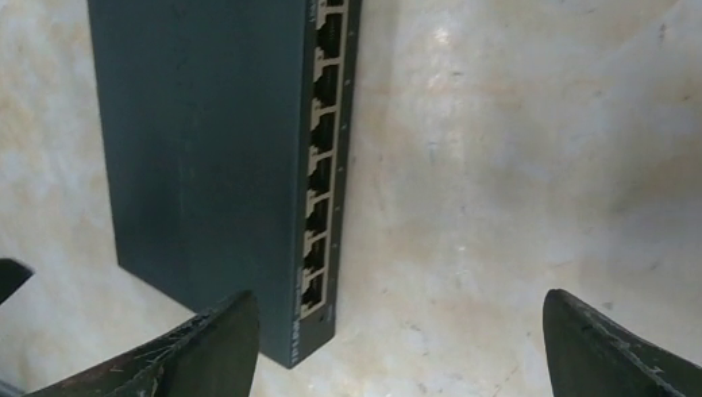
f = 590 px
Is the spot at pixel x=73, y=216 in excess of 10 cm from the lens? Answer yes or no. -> yes
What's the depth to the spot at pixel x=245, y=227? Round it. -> 20 cm
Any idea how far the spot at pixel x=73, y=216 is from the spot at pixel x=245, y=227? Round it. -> 17 cm
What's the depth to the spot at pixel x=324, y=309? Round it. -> 21 cm
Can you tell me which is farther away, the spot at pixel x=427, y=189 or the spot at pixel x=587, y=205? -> the spot at pixel x=427, y=189
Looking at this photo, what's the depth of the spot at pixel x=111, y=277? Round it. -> 32 cm
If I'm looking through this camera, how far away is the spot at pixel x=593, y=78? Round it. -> 14 cm
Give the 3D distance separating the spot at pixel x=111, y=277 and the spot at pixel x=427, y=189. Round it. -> 21 cm
